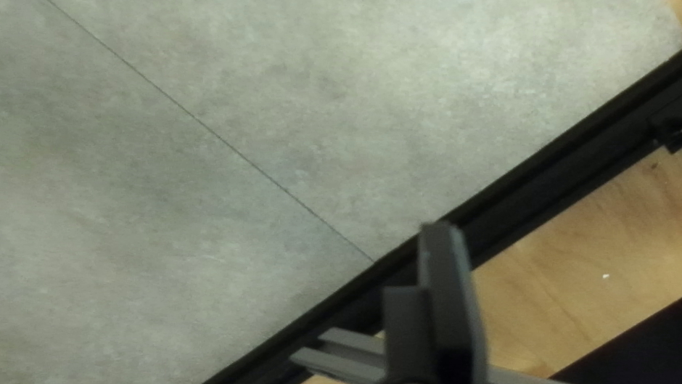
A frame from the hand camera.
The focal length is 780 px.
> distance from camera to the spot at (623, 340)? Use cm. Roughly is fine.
Approximately 51 cm
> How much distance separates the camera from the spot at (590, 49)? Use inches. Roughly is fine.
Approximately 11 in
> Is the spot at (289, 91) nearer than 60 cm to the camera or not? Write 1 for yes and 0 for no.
1
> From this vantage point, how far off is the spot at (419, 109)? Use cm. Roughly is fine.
Approximately 30 cm
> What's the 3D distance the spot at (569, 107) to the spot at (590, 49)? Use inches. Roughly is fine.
Approximately 1 in
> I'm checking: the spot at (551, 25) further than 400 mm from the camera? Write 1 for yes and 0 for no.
0
